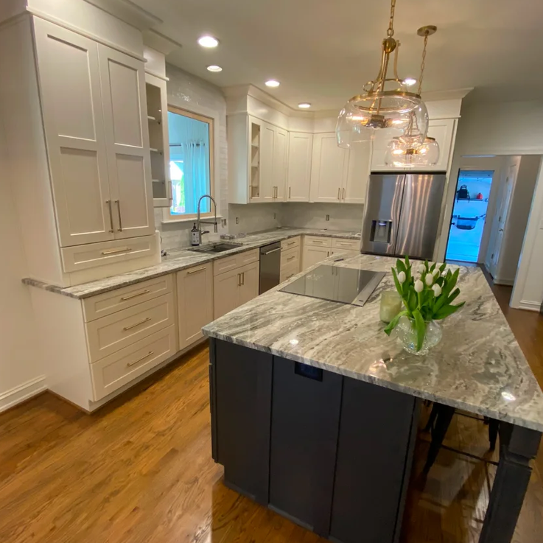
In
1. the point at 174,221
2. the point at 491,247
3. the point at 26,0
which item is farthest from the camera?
the point at 491,247

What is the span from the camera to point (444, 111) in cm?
366

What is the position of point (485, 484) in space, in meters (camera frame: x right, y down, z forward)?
(1.15, 1.15, 1.72)

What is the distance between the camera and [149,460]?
1822 mm

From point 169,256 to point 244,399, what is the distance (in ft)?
6.15

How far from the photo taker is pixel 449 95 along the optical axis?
140 inches

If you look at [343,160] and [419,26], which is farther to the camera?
[343,160]

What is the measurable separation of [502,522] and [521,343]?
118 inches

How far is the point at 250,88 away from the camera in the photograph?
3.53 m

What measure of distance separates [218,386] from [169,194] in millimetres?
1866

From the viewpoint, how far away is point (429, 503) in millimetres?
1605

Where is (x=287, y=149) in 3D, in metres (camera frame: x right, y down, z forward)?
(0.24, -1.78, 4.64)

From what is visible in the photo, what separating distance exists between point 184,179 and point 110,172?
131 cm

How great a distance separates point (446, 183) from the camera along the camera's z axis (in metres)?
3.80

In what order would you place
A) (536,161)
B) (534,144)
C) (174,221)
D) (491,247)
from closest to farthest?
1. (174,221)
2. (534,144)
3. (536,161)
4. (491,247)

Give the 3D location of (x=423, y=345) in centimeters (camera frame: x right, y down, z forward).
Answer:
(60, 29, 125)

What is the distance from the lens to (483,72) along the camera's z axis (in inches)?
116

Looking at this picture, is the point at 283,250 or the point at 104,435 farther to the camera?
the point at 283,250

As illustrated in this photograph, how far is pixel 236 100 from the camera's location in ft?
12.0

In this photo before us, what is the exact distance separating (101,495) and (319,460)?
1154 millimetres

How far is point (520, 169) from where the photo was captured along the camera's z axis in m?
5.04

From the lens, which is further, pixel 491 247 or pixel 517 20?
pixel 491 247

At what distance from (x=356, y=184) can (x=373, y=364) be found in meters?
3.83
